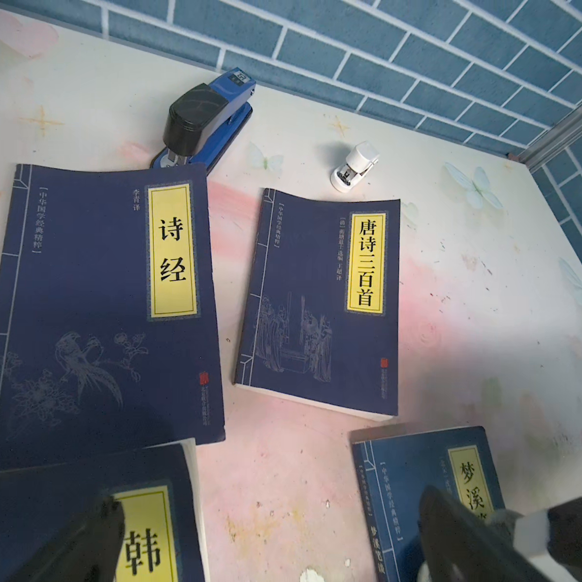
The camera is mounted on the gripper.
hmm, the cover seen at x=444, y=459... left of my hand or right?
Right.
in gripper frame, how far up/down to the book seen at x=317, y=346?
Down: 0.054 m.
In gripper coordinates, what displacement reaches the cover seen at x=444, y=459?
Right: 0.140 m, then down: 0.131 m, then forward: 0.122 m.
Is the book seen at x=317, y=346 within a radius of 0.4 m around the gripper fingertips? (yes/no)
Yes.
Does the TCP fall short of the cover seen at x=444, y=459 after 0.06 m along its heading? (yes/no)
Yes.
